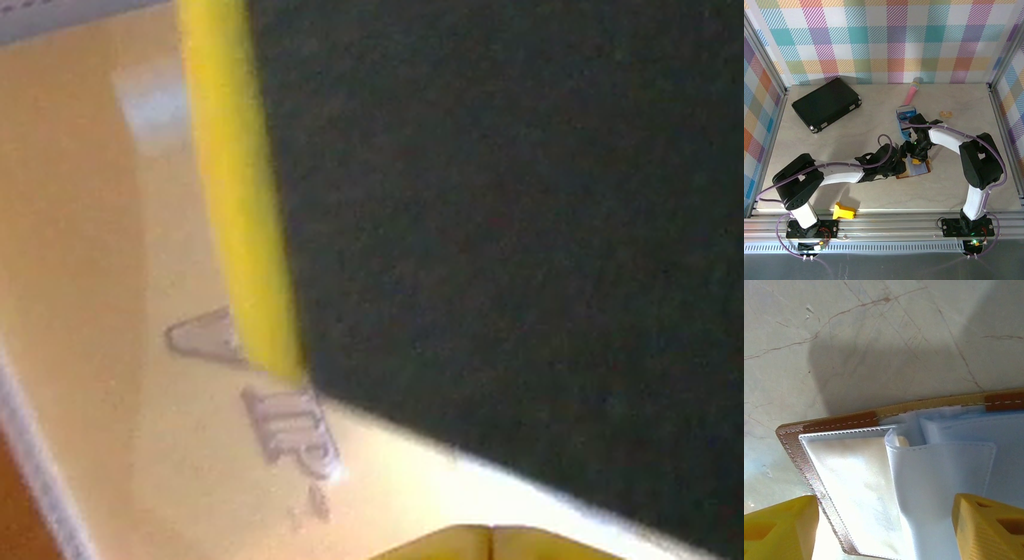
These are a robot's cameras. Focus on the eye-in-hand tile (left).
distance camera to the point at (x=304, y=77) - 5.1 centimeters.
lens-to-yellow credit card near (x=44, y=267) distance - 11.9 centimeters.
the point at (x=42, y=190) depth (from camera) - 11.8 centimeters.
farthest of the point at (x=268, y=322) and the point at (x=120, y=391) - The point at (x=120, y=391).
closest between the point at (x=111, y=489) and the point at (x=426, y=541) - The point at (x=426, y=541).
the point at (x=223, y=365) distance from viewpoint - 13.2 centimeters.
